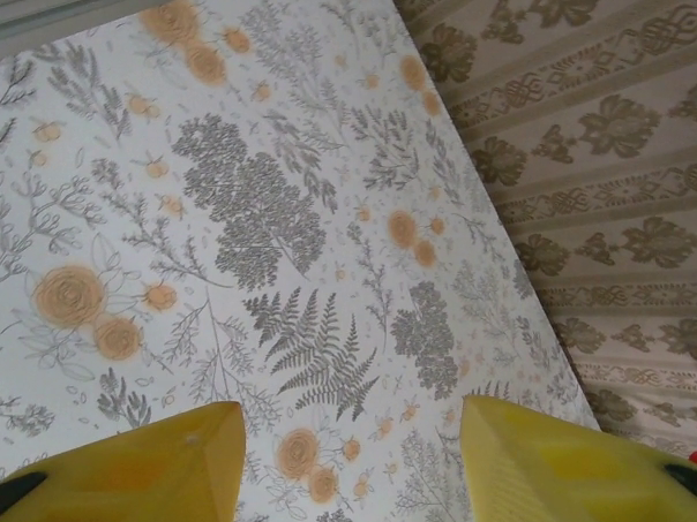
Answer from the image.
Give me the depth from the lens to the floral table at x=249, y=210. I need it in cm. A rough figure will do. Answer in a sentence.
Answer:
In this image, the depth of the floral table at x=249, y=210 is roughly 37 cm.
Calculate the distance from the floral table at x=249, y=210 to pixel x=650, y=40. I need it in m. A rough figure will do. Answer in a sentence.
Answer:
The straight-line distance between the floral table at x=249, y=210 and pixel x=650, y=40 is 0.38 m.
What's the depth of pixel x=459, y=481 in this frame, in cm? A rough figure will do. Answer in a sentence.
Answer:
Along the camera's viewing axis, pixel x=459, y=481 is 50 cm out.
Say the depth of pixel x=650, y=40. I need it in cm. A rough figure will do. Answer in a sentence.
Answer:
From the lens, pixel x=650, y=40 is about 39 cm away.
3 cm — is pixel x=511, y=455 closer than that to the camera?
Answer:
no
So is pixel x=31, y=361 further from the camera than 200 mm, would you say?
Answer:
yes
